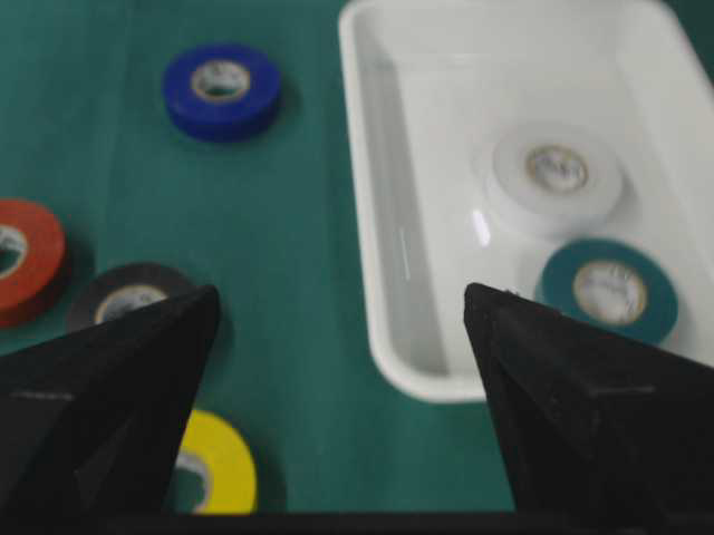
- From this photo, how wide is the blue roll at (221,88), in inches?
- The blue roll at (221,88): about 2.8 in.
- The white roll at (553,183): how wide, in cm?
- Approximately 7.5 cm.
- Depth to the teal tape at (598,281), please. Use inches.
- Approximately 15.1 in.
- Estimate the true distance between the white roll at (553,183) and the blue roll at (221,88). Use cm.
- I'd say 22.1 cm.
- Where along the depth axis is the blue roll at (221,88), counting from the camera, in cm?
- Roughly 47.5 cm.
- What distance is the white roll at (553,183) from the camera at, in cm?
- Roughly 42.1 cm.
